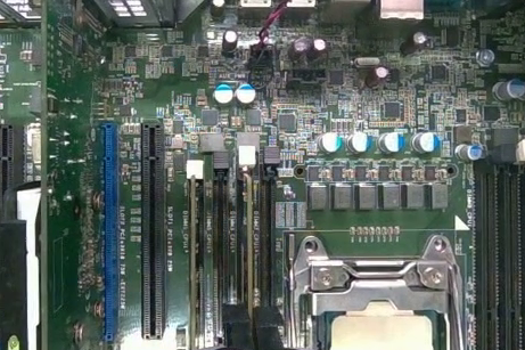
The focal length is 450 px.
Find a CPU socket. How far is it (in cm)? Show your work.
Pixel: (378, 328)
Endpoints: (287, 312), (464, 312)
Size in pixels = 464 − 287 = 177 px
True size ≈ 7.5 cm
Depth = focal length × true size / size in pixels = 450 × 7.5 / 177 = 19.1 cm
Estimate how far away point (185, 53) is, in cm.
19.7
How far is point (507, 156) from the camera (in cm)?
17.9
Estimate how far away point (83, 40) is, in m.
0.156
